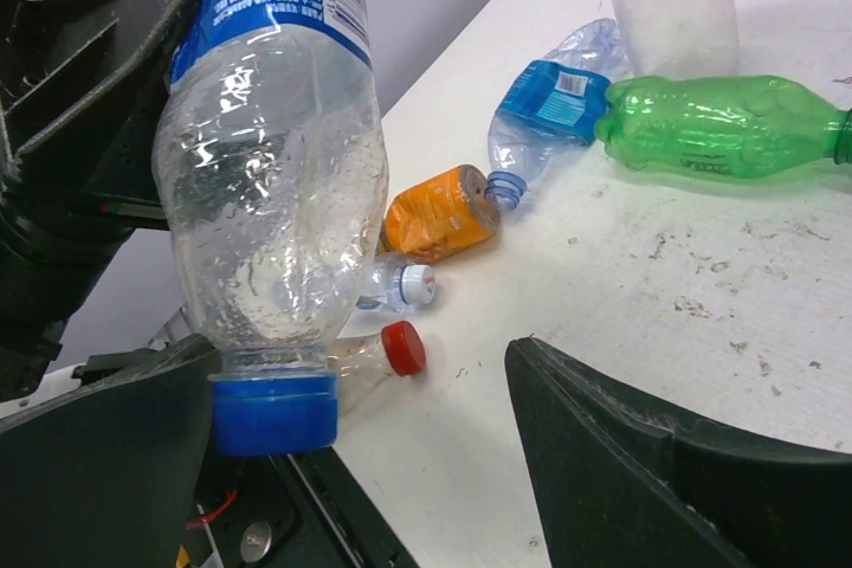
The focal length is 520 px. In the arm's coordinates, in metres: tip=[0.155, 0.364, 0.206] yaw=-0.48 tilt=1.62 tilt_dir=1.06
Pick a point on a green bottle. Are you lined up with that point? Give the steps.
Green bottle: at (734, 127)
Spot straight below the gripper: (363, 346)
Offset right in the image ≈ 0.164 m
Offset up in the image ≈ 0.192 m
Image right, in the arm's axes = (cos(yaw), sin(yaw)) = (cos(-0.48), sin(-0.48)) = (0.887, -0.462)
Image up, in the arm's axes = (-sin(yaw), cos(yaw)) = (0.462, 0.887)
Move = offset right × image right + offset up × image up = 0.164 × (0.887, -0.462) + 0.192 × (0.462, 0.887) = (0.234, 0.095) m
New position = tip + move = (0.155, 0.364) + (0.234, 0.095) = (0.389, 0.459) m
Length of the move = √(0.234² + 0.095²) = 0.253 m
Lined up (within 0.02 m)? 0.253 ≥ 0.02, so no
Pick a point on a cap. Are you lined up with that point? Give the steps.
Cap: at (400, 336)
Spot straight below the gripper: (363, 346)
Offset right in the image ≈ -0.082 m (measured in the arm's xy plane; from this camera angle, the point appears right of the landing spot)
Offset up in the image ≈ 0.142 m
Image right, in the arm's axes = (cos(yaw), sin(yaw)) = (cos(-0.48), sin(-0.48)) = (0.887, -0.462)
Image up, in the arm's axes = (-sin(yaw), cos(yaw)) = (0.462, 0.887)
Move = offset right × image right + offset up × image up = -0.082 × (0.887, -0.462) + 0.142 × (0.462, 0.887) = (-0.007, 0.164) m
New position = tip + move = (0.155, 0.364) + (-0.007, 0.164) = (0.148, 0.528) m
Length of the move = √((-0.007)² + 0.164²) = 0.164 m
Lined up (within 0.02 m)? 0.164 ≥ 0.02, so no
